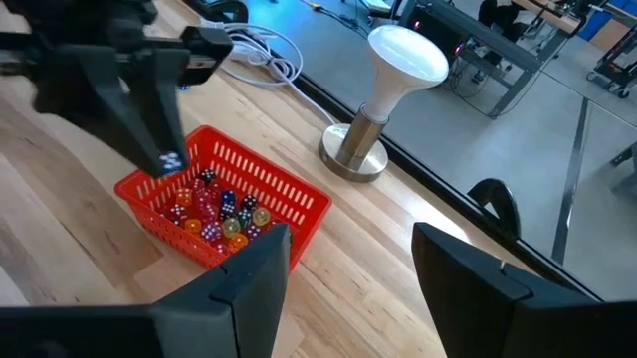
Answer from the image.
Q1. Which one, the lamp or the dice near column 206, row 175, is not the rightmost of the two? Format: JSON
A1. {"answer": "the dice"}

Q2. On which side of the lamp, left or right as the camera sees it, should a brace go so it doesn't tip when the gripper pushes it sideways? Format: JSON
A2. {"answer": "right"}

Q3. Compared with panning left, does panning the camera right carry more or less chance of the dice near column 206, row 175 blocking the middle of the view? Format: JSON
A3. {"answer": "less"}

